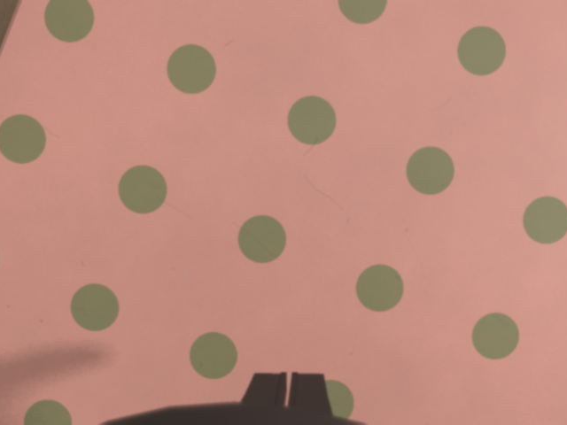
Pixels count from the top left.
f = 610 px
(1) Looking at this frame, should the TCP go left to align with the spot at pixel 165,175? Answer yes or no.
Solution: Yes.
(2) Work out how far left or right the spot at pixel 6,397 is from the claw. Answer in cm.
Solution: Left by 9.3 cm.
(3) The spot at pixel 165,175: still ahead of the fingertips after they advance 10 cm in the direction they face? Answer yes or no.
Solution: No.
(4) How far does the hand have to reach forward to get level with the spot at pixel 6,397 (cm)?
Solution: 4.3 cm.
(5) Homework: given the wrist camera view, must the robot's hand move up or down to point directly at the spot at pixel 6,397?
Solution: Down.
